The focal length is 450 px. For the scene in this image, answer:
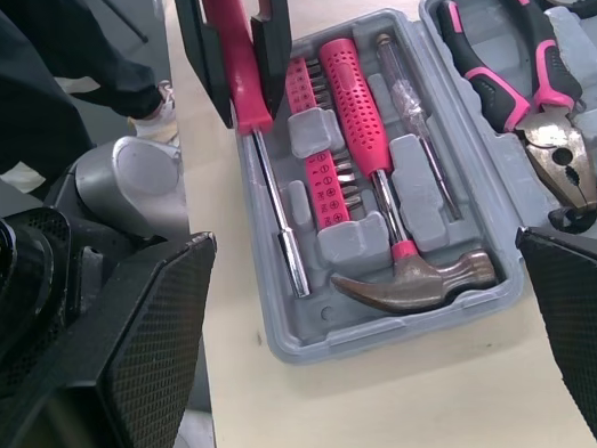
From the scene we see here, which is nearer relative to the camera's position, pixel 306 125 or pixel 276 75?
pixel 276 75

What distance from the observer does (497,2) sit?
0.26 metres

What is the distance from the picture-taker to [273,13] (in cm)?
20.1

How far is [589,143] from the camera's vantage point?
20.7 centimetres

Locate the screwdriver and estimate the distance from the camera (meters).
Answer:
[228, 45], 0.217 meters

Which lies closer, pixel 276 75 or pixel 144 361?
pixel 144 361

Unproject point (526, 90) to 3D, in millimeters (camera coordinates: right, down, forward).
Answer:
(123, -72, 230)

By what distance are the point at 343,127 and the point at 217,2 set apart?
0.299 ft

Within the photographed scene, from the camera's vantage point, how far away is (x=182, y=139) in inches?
11.96

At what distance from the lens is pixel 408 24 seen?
261 mm

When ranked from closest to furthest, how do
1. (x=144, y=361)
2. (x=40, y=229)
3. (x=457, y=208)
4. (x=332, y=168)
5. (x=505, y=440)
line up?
1. (x=144, y=361)
2. (x=505, y=440)
3. (x=457, y=208)
4. (x=332, y=168)
5. (x=40, y=229)

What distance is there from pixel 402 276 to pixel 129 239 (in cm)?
26.6

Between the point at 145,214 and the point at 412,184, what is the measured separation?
261 millimetres

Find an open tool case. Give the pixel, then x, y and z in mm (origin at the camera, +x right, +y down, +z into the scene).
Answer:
(322, 334), at (11, 51, 212)

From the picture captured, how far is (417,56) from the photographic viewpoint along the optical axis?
24.8cm

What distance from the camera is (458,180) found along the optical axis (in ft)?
0.71

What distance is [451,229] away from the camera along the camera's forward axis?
0.21 m

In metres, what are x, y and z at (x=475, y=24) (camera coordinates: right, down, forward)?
(0.106, -0.120, 0.258)

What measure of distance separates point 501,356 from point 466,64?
155 millimetres
